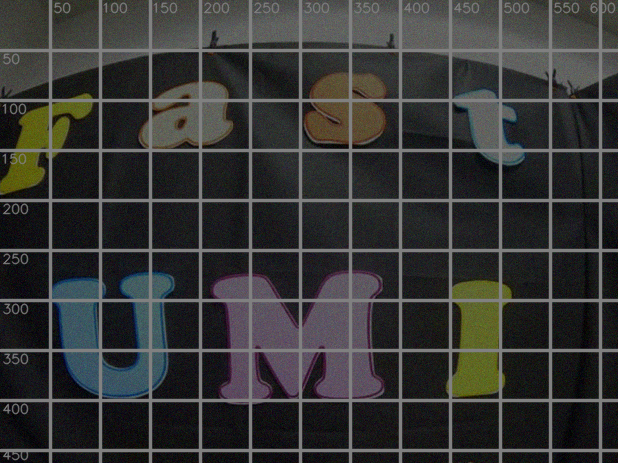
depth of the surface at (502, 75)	99 centimeters
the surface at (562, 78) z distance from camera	110 centimeters
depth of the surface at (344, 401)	70 centimeters
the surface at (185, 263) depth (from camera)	77 centimeters
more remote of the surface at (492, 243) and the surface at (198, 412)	The surface at (492, 243)
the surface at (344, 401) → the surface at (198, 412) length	31 centimeters
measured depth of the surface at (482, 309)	76 centimeters
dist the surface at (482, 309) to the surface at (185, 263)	66 centimeters
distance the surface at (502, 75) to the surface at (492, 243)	66 centimeters
